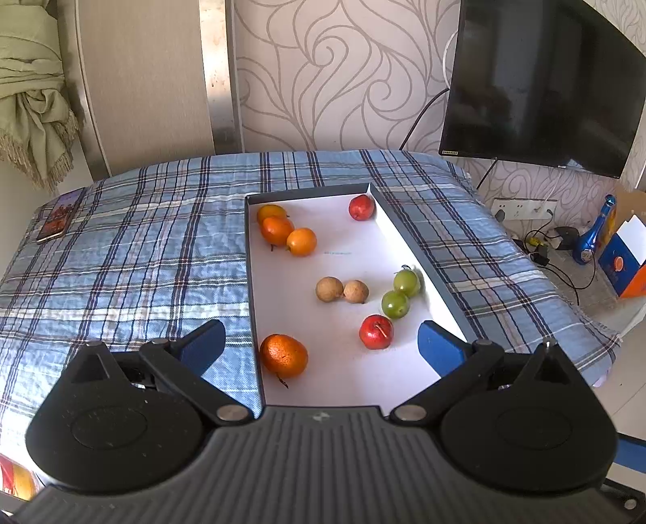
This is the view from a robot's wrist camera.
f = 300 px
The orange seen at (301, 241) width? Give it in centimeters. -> Looks like 3.3 cm.
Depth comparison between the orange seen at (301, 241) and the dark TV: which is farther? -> The dark TV is the farther one.
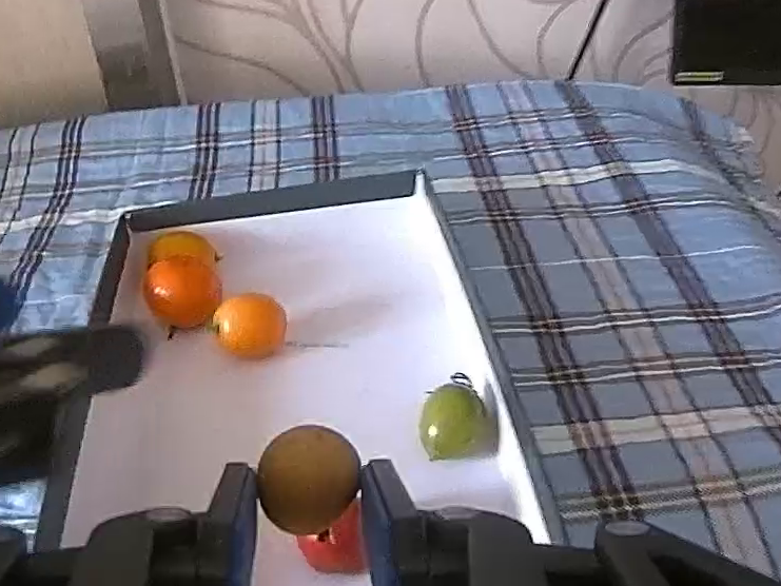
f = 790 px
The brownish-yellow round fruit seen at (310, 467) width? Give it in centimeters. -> Looks like 1.7 cm.
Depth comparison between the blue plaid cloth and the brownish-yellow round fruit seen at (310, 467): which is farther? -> The blue plaid cloth is the farther one.
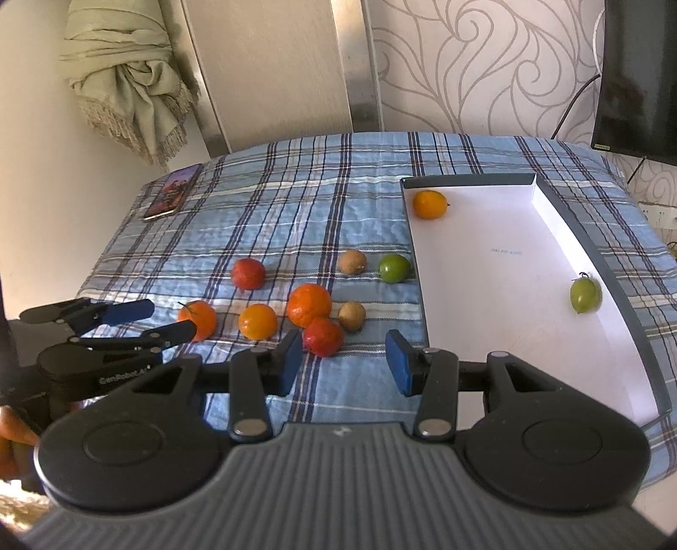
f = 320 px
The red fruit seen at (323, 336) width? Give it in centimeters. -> Looks like 2.9 cm.
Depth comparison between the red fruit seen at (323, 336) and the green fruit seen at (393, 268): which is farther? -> The green fruit is the farther one.
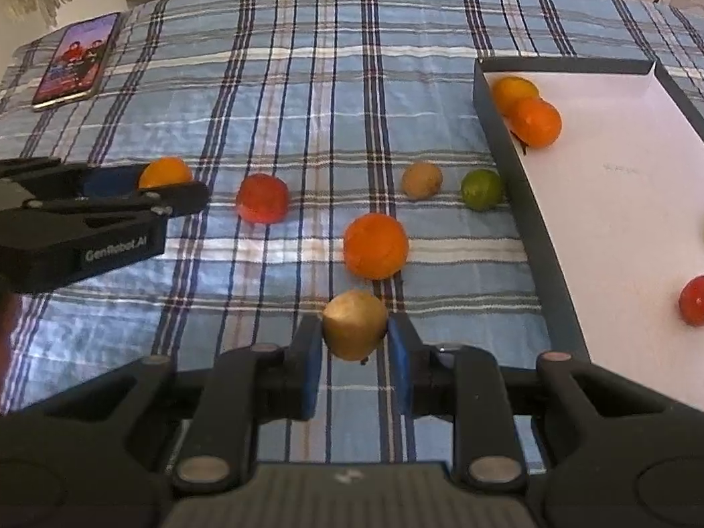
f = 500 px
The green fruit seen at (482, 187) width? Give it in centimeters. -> Looks like 2.8 cm.
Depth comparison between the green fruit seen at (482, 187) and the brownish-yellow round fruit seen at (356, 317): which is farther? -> The green fruit is the farther one.
